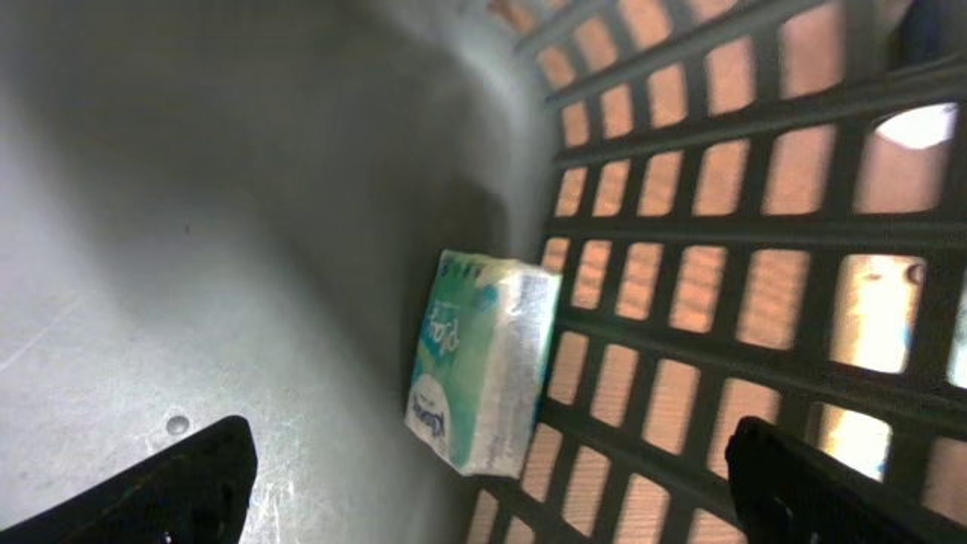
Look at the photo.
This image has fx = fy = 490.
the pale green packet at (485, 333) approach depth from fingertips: 0.072m.
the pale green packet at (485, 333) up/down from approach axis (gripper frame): Down 0.021m.
